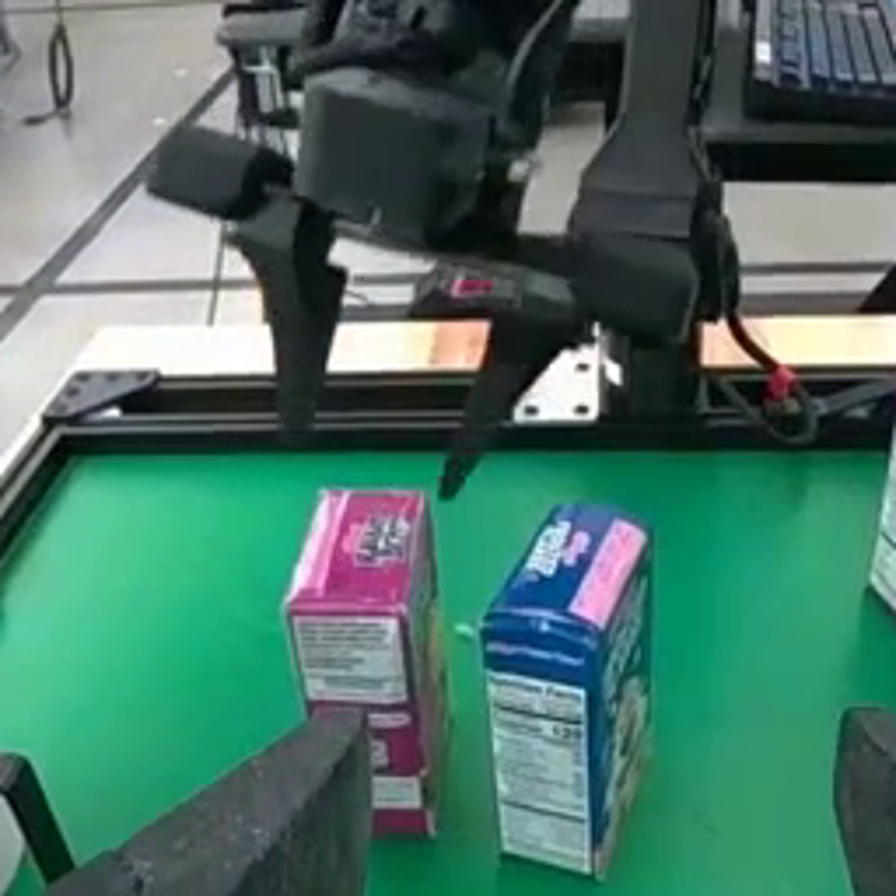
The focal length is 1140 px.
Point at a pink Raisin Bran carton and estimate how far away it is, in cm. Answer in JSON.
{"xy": [365, 579], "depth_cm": 39.0}
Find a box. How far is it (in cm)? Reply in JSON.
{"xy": [568, 617], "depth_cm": 36.6}
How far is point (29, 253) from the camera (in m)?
3.193
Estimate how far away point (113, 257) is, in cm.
314.7
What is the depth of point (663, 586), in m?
0.573
